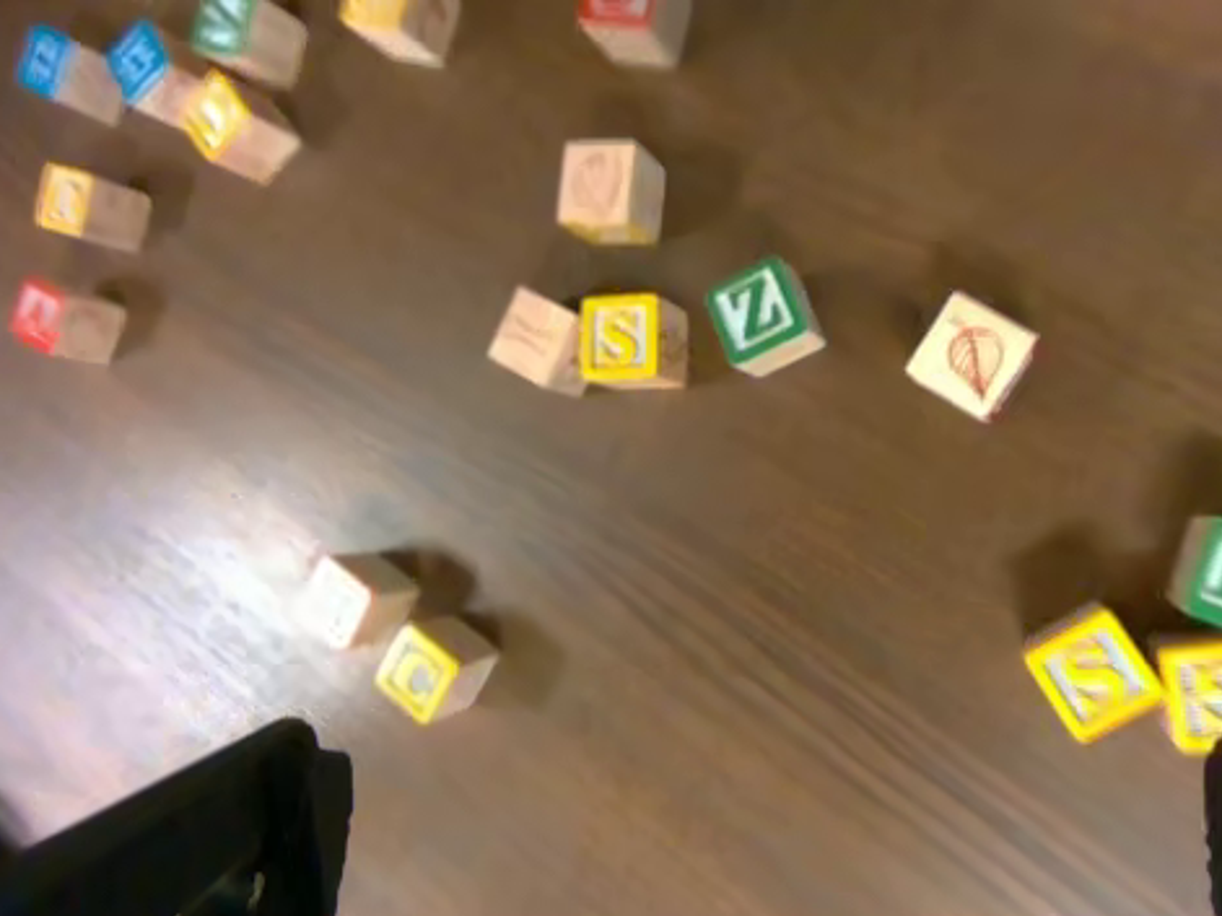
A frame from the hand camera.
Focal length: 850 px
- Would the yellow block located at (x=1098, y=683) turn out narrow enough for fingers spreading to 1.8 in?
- Yep.
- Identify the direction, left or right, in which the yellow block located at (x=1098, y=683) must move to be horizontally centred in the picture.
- Left.
